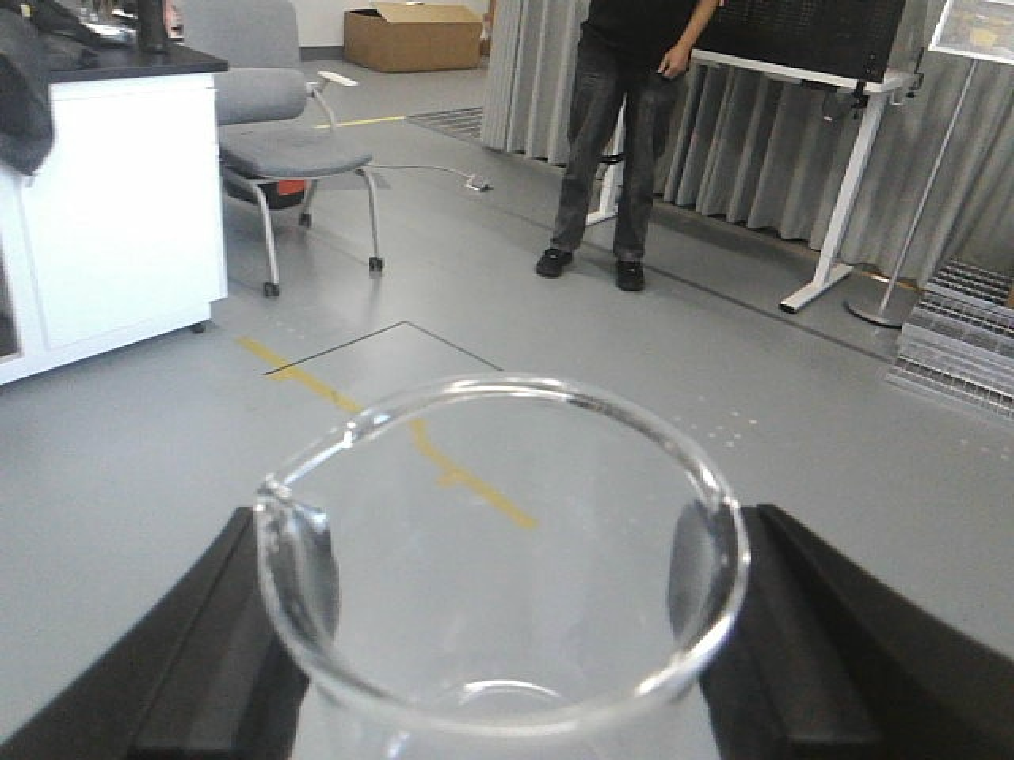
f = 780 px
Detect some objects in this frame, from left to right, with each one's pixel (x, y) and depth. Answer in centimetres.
white cabinet: [116, 241]; 203.7 cm
gray office chair: [262, 94]; 268.3 cm
gray curtain: [751, 149]; 363.8 cm
white metal stand: [829, 271]; 318.3 cm
white metal stand: [886, 314]; 304.2 cm
metal step platform: [957, 344]; 262.0 cm
metal sign stand: [972, 29]; 258.1 cm

